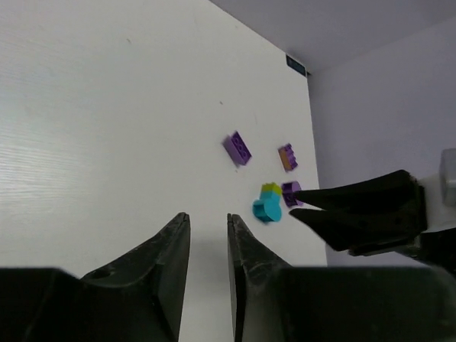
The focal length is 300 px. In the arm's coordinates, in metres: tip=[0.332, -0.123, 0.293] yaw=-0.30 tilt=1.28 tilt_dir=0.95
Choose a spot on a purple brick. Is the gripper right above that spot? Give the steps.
Purple brick: pixel (234, 144)
Spot straight below the gripper: (35, 244)
Error right in the image: about 0.304 m
Error up in the image: about 0.203 m
Image right, in the arm's axes = (cos(yaw), sin(yaw)) = (cos(-0.30), sin(-0.30)) = (0.955, -0.296)
Image up, in the arm's axes = (-sin(yaw), cos(yaw)) = (0.296, 0.955)
Move = error right * image right + error up * image up = 0.304 * (0.955, -0.296) + 0.203 * (0.296, 0.955) = (0.350, 0.104) m
Target = tip + move = (0.332, -0.123) + (0.350, 0.104) = (0.682, -0.019) m
Distance to move = sqrt(0.350^2 + 0.104^2) = 0.365 m
Lined up (within 0.02 m)? 0.365 >= 0.02, so no
